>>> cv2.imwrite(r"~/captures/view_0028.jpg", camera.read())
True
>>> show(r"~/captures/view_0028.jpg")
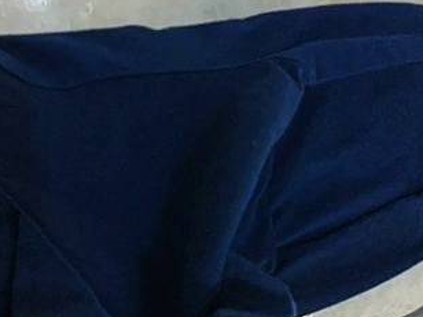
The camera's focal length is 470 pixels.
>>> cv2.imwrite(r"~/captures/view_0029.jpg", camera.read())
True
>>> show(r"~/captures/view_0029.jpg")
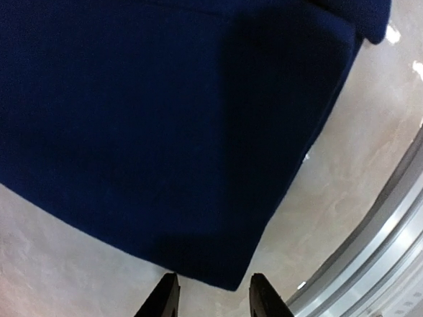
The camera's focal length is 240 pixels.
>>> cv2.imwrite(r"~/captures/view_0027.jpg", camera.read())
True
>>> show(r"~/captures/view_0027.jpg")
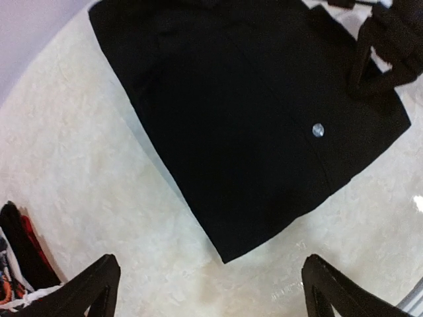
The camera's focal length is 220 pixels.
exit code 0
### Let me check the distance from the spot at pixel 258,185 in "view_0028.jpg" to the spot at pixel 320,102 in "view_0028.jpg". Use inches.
3.0in

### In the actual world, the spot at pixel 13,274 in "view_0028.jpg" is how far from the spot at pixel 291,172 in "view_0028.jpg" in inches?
8.2in

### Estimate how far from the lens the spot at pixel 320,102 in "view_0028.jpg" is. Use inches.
13.2in

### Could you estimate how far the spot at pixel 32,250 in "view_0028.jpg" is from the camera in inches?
11.0in

